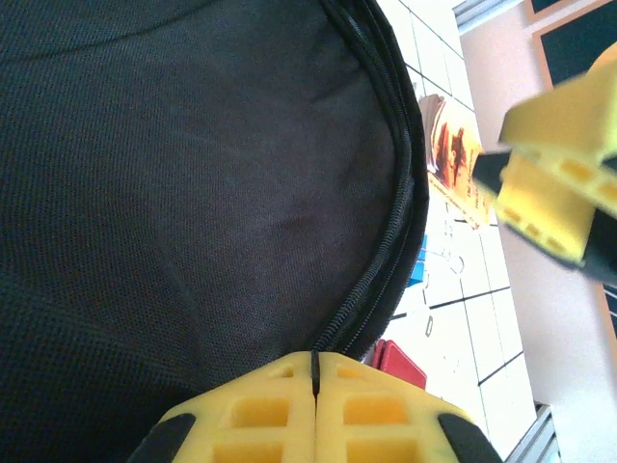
Prompt: Say whether pixel (614, 149) sits closer to the lens than pixel (462, 295) does.
Response: yes

Prompt: distance from camera to pixel (549, 294)?
Response: 25.2 inches

Prompt: Need to know the nearer one: pixel (513, 33) or pixel (75, 163).
Response: pixel (75, 163)

Prompt: For this image, determine the depth of pixel (546, 240).
Response: 7.2 inches

Prompt: Could you estimate how far pixel (362, 50) is from the camera?
Response: 10.0 inches

